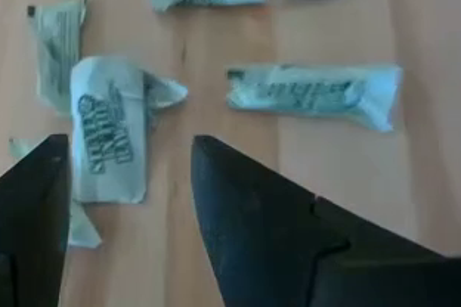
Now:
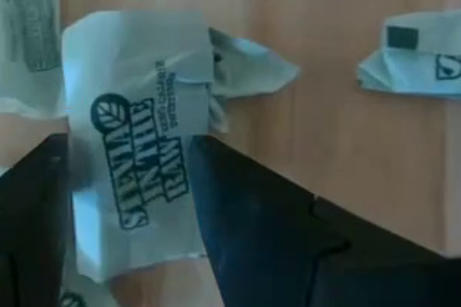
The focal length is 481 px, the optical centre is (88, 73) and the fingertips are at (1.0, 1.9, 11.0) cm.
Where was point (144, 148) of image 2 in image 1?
[103, 127]
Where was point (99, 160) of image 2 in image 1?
[79, 129]
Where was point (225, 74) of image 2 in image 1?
[155, 97]
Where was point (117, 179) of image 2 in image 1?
[88, 142]
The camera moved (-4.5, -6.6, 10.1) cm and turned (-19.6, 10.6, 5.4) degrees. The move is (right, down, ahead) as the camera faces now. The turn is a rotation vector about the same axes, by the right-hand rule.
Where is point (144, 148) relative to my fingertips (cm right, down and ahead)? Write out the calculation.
Same point in image 1: (103, 127)
Lens distortion: small
Without the rotation = (103, 127) rotated by (19.6, -10.6, -5.4) degrees = (9, -38)
Shift in y = -38 − 148 = -186 px
Pixels from centre = -38 − 73 = -111 px
Depth = (focal length × move down − pixels from centre × move ahead) / shift = (481 × (-6.6) − (-111) × 10.1) / (-186) = (-3174.6 − (-1121.1)) / (-186) = -2053.5 / (-186) = 11.0 cm
Right of the camera = (x − centre x) × depth / focal length = (144 − 88) × 11.0 / 481 = 1.3 cm
Down from the camera = (y − centre y) × depth / focal length = (148 − 73) × 11.0 / 481 = 1.7 cm
Offset = (right, down, depth) − fingertips = (1.3, 1.7, 11.0) − (1.0, 1.9, 11.0) = (0.3, -0.2, 0.0) cm
Would the fingertips close on that exact spot? yes
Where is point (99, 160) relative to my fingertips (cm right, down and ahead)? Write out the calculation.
Same point in image 1: (79, 129)
Lens distortion: small
Without the rotation = (79, 129) rotated by (19.6, -10.6, -5.4) degrees = (-16, -33)
Shift in y = -33 − 160 = -193 px
Pixels from centre = -33 − 73 = -106 px
Depth = (focal length × move down − pixels from centre × move ahead) / shift = (481 × (-6.6) − (-106) × 10.1) / (-193) = (-3174.6 − (-1070.6)) / (-193) = -2104 / (-193) = 10.9 cm
Right of the camera = (x − centre x) × depth / focal length = (99 − 88) × 10.9 / 481 = 0.2 cm
Down from the camera = (y − centre y) × depth / focal length = (160 − 73) × 10.9 / 481 = 2.0 cm
Offset = (right, down, depth) − fingertips = (0.2, 2.0, 10.9) − (1.0, 1.9, 11.0) = (-0.8, 0.1, -0.1) cm
Would the fingertips close on that exact spot? yes
